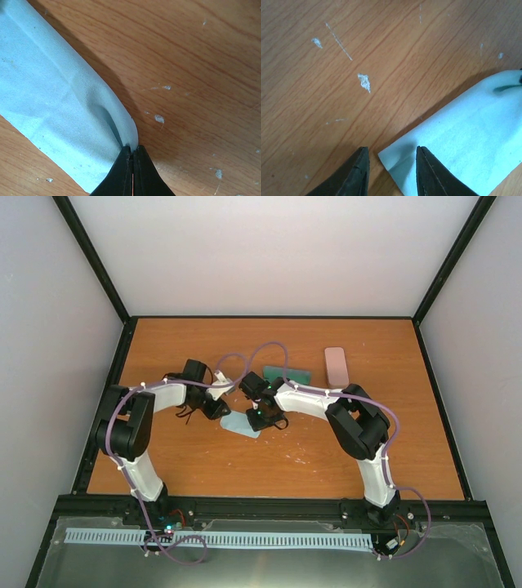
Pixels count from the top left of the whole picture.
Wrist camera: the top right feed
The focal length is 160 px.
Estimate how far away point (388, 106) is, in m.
0.104
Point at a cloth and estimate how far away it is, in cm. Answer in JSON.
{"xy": [465, 139], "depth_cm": 11.1}
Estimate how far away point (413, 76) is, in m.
0.110
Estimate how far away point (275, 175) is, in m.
0.088
